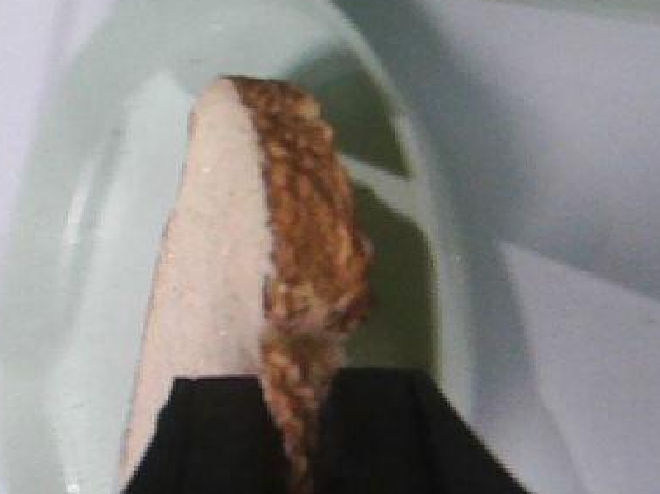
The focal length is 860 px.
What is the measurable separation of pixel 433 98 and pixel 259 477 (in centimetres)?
10.7

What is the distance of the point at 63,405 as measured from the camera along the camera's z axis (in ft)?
0.892

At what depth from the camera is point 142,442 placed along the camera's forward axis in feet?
0.554

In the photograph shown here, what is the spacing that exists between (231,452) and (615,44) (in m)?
0.101

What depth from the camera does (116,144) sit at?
10.39 inches

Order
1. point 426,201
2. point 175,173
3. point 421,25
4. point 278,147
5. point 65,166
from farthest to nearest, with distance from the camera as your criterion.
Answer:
point 65,166
point 175,173
point 421,25
point 426,201
point 278,147

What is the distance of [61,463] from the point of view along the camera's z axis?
0.266m

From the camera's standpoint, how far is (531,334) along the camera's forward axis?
159mm

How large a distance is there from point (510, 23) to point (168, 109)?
0.113 meters

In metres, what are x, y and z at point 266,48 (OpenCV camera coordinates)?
(-0.015, -0.048, 0.206)

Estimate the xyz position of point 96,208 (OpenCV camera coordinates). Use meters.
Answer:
(-0.074, -0.012, 0.270)

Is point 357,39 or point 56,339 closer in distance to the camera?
point 357,39

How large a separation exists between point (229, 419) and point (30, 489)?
186 millimetres

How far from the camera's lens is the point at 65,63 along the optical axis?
307 mm

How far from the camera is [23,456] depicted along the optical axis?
0.265 meters

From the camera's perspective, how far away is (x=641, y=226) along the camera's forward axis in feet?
0.481

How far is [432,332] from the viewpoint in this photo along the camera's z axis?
0.169m

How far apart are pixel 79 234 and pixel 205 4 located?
3.81 inches

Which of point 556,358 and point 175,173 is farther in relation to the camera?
point 175,173

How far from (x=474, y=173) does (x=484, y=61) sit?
0.87 inches

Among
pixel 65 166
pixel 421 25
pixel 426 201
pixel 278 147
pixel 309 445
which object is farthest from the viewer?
pixel 65 166

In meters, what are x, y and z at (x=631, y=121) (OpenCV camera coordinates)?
(0.051, -0.021, 0.149)

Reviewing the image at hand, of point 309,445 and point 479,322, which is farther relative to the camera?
point 479,322
